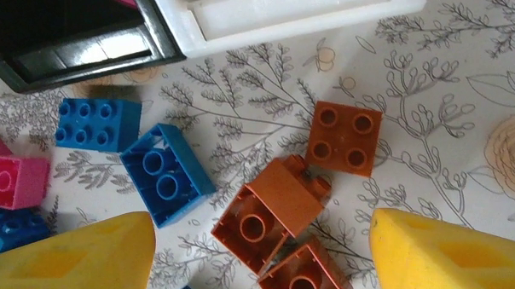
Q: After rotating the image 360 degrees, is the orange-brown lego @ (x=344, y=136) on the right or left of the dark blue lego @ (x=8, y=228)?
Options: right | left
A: right
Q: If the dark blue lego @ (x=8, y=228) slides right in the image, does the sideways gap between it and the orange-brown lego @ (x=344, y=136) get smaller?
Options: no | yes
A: yes
